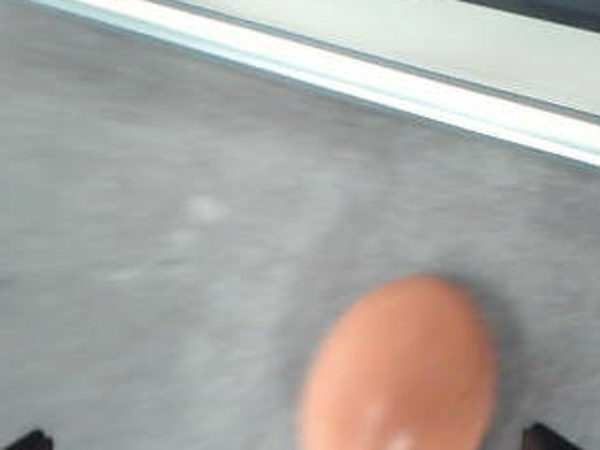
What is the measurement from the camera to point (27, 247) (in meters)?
0.266

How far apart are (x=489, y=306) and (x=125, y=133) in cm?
12.6

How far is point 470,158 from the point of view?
248mm

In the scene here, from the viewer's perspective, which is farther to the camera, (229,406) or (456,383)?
(229,406)

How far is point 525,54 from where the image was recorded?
0.198 metres

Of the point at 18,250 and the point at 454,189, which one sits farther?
the point at 18,250

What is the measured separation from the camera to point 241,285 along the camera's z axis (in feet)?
0.809

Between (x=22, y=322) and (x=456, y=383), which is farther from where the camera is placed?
(x=22, y=322)

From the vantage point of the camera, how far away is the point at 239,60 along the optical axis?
9.96 inches

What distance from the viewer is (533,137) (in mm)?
223

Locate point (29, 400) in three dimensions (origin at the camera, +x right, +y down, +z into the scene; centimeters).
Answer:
(-7.7, 5.0, 24.6)

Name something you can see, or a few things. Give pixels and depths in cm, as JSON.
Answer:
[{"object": "egg", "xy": [400, 397], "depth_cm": 19.0}]

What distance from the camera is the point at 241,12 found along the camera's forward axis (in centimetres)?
24.0

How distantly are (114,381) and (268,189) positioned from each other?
7.1 cm

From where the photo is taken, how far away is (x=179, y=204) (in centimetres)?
26.1

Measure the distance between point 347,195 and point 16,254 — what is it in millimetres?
104

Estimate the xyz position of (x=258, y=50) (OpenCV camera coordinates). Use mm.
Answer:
(-12, -49, 246)

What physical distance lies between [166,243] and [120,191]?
2.5cm
